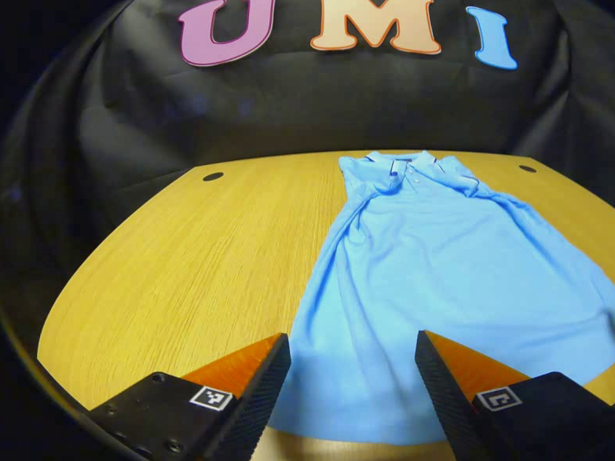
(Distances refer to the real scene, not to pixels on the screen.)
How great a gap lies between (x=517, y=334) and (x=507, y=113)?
72.1 centimetres

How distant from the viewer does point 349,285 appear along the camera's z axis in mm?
222

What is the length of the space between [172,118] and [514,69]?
3.270 feet

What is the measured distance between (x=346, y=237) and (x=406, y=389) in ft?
0.638

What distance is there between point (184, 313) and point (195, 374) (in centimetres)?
14.5

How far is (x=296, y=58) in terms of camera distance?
18.79 inches

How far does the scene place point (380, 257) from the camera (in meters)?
0.251

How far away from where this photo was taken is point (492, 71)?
40.8 cm

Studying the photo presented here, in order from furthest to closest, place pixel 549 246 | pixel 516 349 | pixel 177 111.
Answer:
pixel 177 111 > pixel 549 246 > pixel 516 349

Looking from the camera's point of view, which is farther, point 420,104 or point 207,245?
point 420,104

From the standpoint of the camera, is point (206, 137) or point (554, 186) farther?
point (206, 137)

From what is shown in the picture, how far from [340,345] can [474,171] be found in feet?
1.609

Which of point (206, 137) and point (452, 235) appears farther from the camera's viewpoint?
point (206, 137)

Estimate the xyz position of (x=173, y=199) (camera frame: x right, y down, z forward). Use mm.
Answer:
(-292, -75, 486)

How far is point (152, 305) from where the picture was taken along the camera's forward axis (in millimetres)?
229

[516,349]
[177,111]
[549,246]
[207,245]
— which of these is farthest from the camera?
[177,111]

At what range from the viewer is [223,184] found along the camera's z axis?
510 millimetres

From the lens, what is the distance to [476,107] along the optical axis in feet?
1.609

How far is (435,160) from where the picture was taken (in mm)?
491

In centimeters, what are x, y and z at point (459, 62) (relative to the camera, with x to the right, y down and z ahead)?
(36.2, -51.4, 42.4)

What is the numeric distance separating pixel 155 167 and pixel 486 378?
0.877 m

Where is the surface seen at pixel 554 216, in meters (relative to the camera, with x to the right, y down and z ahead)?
(0.394, -0.029, 0.259)

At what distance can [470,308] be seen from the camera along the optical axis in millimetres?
174
